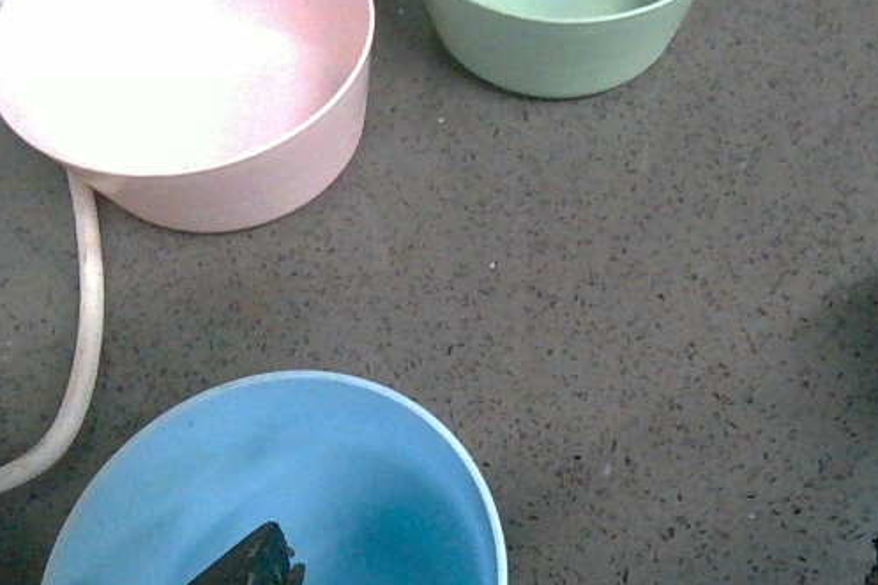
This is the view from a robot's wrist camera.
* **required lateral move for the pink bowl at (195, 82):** left
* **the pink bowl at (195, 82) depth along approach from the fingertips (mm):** 209
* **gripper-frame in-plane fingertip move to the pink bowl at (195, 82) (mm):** 126 to the left, then 36 up
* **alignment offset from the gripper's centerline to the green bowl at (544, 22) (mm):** 4 to the right, then 58 up
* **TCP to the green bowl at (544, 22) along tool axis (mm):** 170
